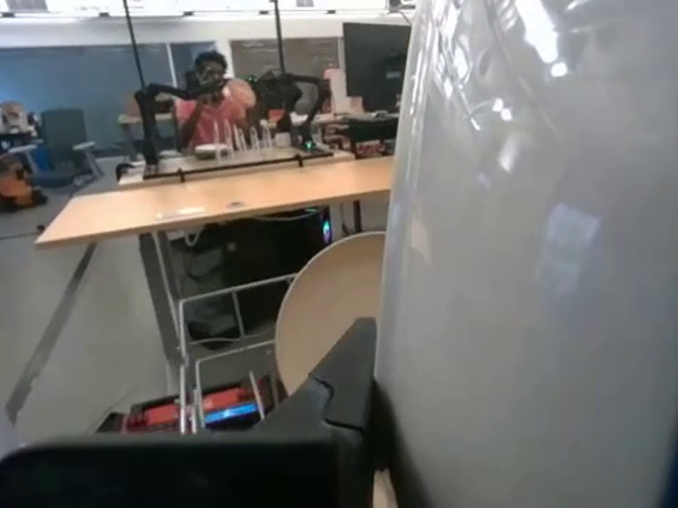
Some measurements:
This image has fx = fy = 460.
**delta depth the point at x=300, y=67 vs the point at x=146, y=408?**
2.09 m

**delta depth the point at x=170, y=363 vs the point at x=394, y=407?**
1.97 m

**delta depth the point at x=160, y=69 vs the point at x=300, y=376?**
3.00 m

